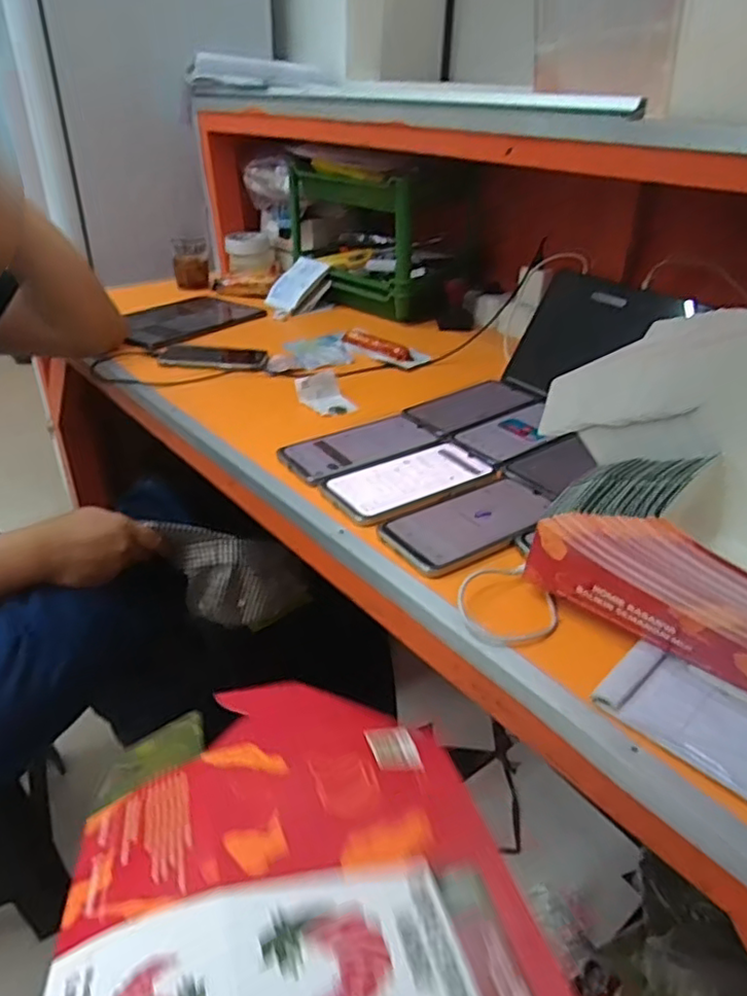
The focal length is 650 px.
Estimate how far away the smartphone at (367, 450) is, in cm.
70.4
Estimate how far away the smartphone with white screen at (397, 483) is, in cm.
64.7
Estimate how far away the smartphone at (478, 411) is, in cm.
81.0
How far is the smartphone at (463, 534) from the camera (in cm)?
58.4
